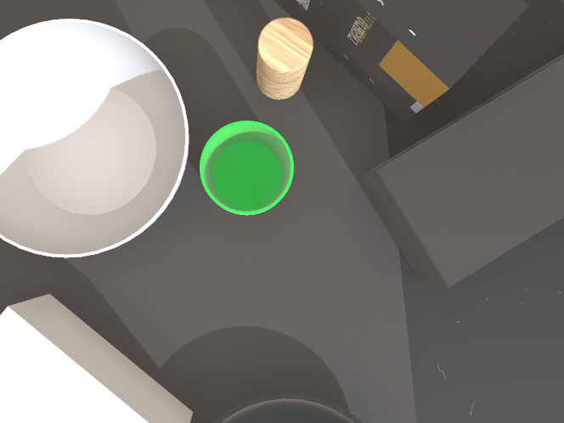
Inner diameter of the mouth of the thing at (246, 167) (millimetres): 47
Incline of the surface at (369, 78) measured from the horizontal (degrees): 90
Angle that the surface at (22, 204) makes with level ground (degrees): 57
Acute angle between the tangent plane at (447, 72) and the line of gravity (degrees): 90
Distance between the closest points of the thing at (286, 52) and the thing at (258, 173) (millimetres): 25
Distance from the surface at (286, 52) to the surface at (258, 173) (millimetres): 93
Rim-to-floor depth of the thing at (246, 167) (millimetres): 52
